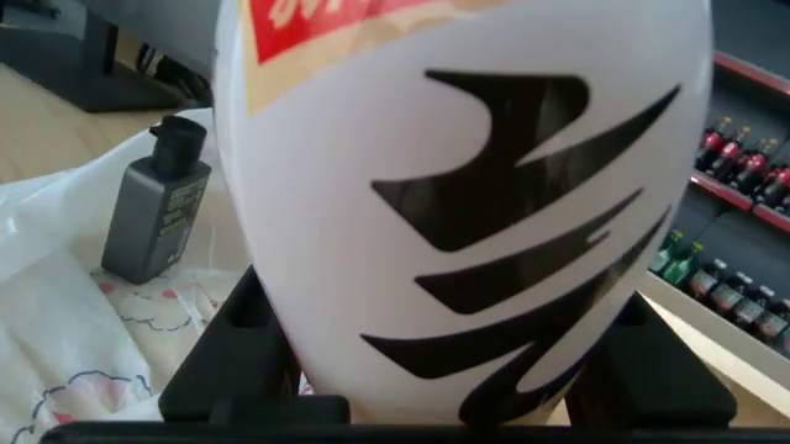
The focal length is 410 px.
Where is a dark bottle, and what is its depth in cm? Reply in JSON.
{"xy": [166, 178], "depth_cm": 30.2}
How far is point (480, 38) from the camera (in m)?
0.045
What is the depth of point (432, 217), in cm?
5.2
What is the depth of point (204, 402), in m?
0.064
